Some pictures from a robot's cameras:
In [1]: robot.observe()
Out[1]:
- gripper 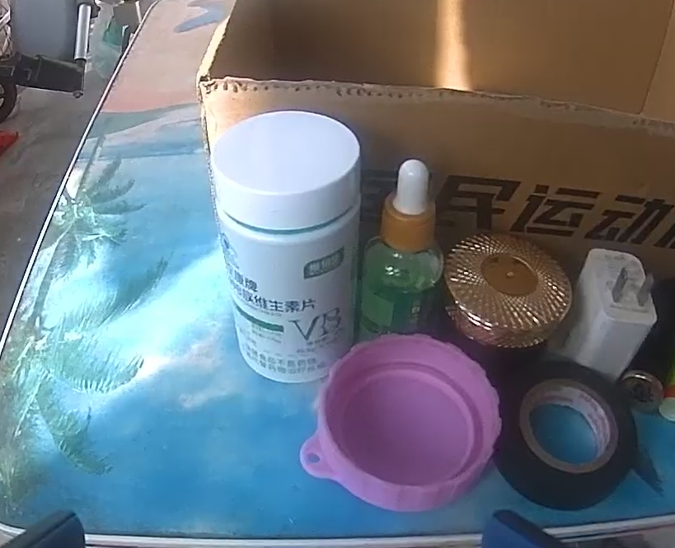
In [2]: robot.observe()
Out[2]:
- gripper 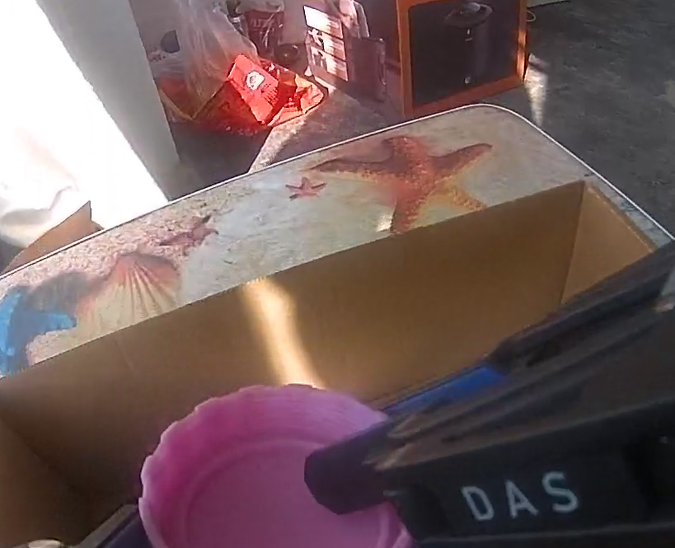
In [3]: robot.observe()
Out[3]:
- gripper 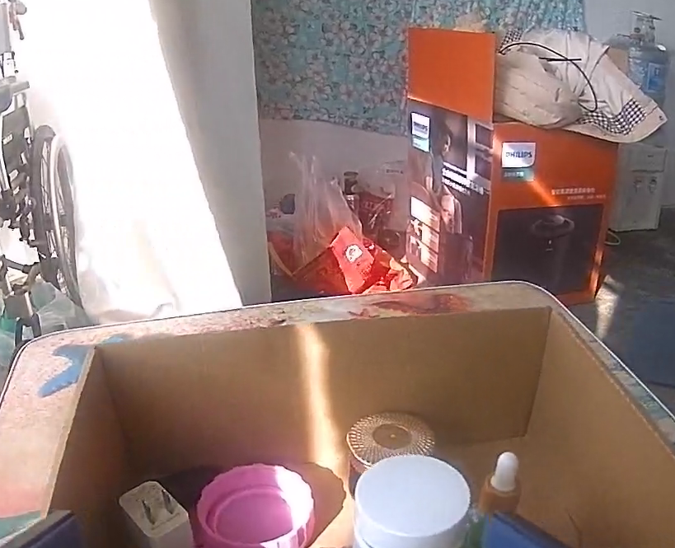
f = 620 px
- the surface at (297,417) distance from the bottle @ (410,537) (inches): 7.5
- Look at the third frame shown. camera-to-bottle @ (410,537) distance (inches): 9.5
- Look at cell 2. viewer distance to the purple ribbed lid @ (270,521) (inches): 5.6
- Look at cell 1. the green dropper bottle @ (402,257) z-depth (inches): 9.7
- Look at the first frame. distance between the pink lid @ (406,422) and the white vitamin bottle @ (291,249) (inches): 3.8
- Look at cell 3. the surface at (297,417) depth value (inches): 16.6
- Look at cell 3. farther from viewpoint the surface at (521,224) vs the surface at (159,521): surface at (521,224)
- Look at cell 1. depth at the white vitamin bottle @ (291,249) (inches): 8.5
